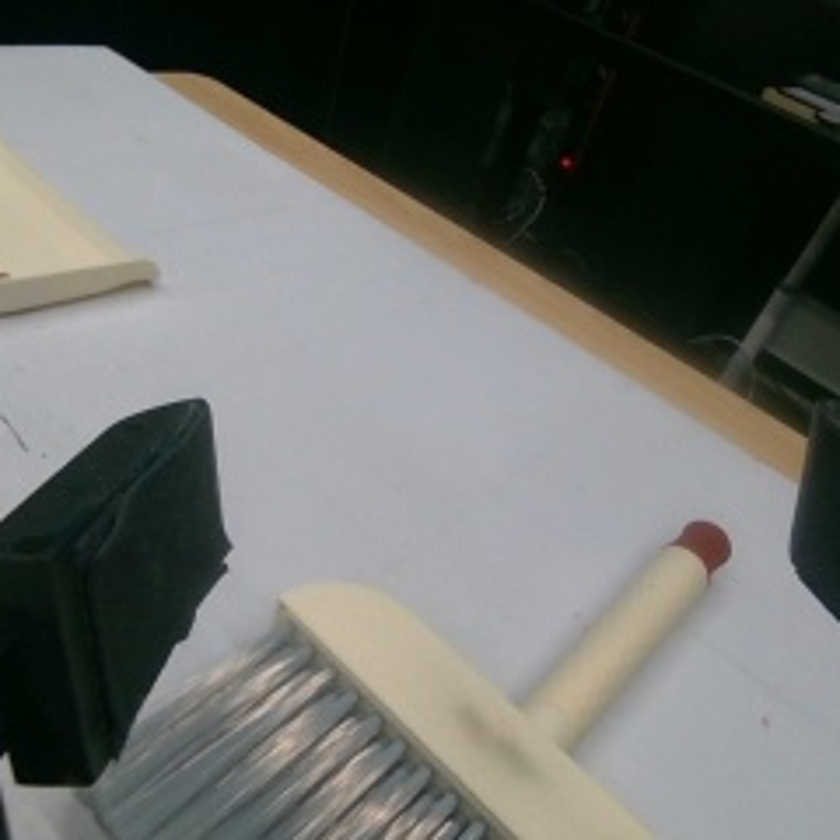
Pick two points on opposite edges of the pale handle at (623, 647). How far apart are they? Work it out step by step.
True size ≈ 2.0 cm
Edge pixels: (597, 624), (642, 663)
Size in pixels = sqrt((642 - 597)^2 + (663 - 624)^2) = 60 px
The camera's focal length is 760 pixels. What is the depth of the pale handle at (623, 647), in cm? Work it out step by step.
Distance from the camera = focal length * true size / size in pixels = 760 * 2.0 / 60 = 25.3 cm
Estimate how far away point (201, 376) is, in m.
0.33
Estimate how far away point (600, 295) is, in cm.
198.6
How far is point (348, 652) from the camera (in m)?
0.22
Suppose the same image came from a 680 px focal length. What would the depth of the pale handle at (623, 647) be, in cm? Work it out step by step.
Distance from the camera = focal length * true size / size in pixels = 680 * 2.0 / 60 = 22.7 cm
